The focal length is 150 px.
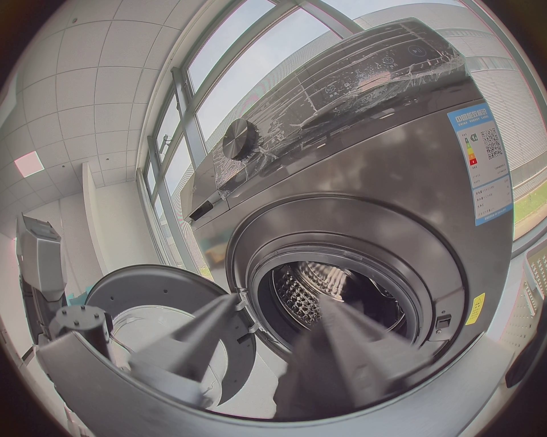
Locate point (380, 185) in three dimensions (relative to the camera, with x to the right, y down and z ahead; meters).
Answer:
(0.101, -0.031, 0.121)

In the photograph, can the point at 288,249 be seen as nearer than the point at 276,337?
Yes

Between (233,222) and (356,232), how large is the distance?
0.194 meters

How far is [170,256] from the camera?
283.3 cm

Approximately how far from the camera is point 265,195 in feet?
0.653

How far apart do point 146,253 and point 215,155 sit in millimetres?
3644

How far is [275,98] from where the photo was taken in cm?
15.3

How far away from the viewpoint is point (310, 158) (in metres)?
0.149

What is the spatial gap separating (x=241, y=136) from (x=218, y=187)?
95 mm

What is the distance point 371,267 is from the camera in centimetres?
14.8

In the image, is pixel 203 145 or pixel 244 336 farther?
pixel 203 145

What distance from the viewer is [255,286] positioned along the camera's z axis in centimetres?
28.4

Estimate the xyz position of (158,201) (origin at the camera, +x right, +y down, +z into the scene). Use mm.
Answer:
(-2476, -368, 2687)

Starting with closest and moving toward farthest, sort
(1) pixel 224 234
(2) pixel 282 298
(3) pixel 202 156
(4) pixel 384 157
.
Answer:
(4) pixel 384 157 → (1) pixel 224 234 → (2) pixel 282 298 → (3) pixel 202 156

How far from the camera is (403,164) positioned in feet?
0.336

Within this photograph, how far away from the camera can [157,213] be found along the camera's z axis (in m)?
2.872

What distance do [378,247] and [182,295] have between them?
0.351m

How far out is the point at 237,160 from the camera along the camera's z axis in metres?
0.198

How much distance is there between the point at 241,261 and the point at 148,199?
3870 mm

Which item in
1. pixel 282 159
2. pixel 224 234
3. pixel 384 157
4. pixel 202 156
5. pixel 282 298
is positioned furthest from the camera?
pixel 202 156

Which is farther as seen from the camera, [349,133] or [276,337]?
[276,337]

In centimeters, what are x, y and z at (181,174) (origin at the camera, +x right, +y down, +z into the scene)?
(-121.4, -57.6, 172.3)

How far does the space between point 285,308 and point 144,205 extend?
3838 millimetres
